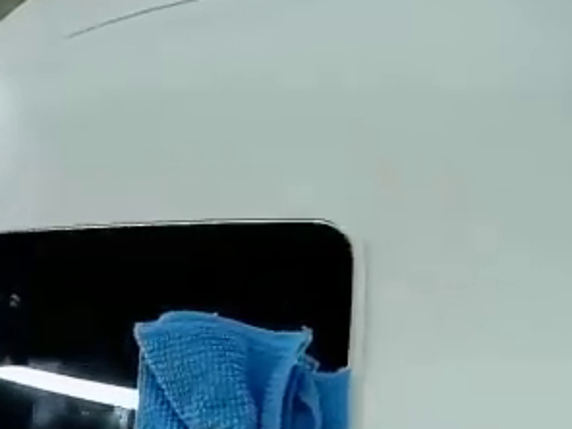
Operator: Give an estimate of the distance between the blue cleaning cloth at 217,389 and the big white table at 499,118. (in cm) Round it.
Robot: Roughly 22 cm in a straight line.
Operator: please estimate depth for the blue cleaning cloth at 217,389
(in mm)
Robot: Depth: 105 mm.
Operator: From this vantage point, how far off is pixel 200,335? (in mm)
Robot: Its depth is about 117 mm.
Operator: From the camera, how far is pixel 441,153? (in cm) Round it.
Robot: 21 cm or so.
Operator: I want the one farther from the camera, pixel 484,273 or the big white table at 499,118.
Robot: I'd go with the big white table at 499,118.
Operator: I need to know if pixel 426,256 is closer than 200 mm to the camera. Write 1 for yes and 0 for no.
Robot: 1
